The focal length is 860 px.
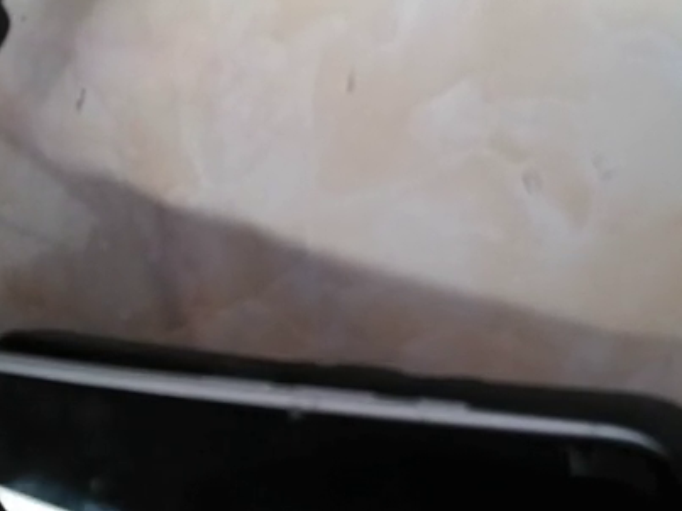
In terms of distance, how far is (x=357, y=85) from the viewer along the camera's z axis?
0.137m

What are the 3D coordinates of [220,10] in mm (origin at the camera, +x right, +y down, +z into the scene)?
(-23, -46, 158)

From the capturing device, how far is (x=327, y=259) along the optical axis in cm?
13.9

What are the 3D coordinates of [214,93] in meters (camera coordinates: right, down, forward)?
(-0.024, -0.030, 0.157)

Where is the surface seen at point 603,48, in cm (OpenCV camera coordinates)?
(3.6, -2.8, 11.3)

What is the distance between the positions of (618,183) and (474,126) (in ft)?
0.078

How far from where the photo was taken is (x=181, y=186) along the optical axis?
0.161 metres

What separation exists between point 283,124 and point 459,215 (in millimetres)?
38

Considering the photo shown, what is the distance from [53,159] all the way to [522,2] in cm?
11.5

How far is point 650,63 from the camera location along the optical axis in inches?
4.27

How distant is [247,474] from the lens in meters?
0.110

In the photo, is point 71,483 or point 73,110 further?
point 73,110

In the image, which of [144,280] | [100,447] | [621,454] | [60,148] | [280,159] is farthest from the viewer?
[60,148]

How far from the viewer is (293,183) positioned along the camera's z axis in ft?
0.473

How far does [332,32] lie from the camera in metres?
0.141

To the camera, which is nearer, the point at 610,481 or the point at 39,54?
the point at 610,481

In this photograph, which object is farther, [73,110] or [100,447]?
[73,110]

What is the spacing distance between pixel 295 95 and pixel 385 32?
0.066 feet

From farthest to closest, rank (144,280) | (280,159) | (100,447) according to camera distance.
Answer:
(144,280) → (280,159) → (100,447)

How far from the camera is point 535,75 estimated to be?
0.389 ft

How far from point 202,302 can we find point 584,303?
73 mm

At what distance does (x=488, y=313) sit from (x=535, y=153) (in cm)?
2.4

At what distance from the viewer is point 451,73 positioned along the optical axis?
0.417 feet
